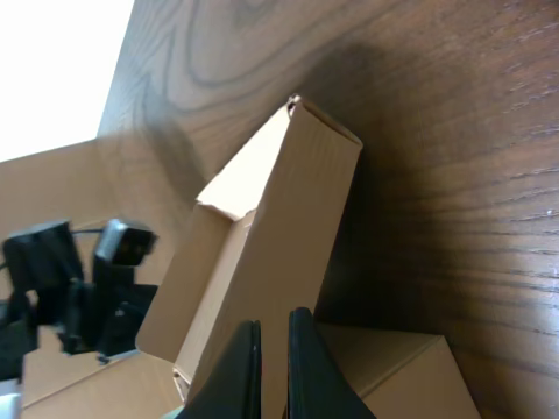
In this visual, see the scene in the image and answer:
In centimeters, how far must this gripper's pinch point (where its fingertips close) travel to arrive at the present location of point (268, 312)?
4.5

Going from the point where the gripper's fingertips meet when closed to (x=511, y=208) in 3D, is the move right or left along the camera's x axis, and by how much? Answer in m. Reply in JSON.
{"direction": "right", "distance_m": 0.084}

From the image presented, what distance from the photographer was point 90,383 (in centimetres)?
100.4

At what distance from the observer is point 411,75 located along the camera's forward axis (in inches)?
5.79

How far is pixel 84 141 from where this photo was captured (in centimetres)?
100.2

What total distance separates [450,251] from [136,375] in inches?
44.05

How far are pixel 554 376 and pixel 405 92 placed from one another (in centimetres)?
11.9

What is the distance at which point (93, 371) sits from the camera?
3.304 feet

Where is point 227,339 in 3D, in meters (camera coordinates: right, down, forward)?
(-0.018, 0.045, 0.130)

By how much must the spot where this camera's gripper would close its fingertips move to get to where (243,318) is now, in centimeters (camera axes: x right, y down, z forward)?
(-0.9, 0.4, 4.0)

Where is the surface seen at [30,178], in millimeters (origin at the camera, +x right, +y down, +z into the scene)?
(-641, -80, 942)

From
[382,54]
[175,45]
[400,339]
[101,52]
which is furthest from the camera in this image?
[101,52]

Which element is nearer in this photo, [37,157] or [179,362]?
[179,362]

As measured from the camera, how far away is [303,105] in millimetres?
166

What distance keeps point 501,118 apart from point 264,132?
11.0cm

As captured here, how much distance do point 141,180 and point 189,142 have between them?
1.004ft

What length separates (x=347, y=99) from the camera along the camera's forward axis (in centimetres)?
18.0

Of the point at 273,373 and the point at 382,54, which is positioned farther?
the point at 382,54

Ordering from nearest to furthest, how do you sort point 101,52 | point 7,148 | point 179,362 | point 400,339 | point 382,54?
1. point 382,54
2. point 400,339
3. point 179,362
4. point 101,52
5. point 7,148

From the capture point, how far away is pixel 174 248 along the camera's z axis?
613mm

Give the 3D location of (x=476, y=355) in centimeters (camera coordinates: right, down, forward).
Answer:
(8.6, 6.4, 16.8)

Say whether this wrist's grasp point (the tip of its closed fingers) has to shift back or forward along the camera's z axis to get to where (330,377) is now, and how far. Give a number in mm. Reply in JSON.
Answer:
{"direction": "back", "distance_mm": 33}

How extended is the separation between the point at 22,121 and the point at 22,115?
3.5 centimetres

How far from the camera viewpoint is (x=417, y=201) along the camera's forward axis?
16.6 cm

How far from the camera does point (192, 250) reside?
326 millimetres

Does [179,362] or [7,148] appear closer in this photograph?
[179,362]

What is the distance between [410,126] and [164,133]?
1.134 ft
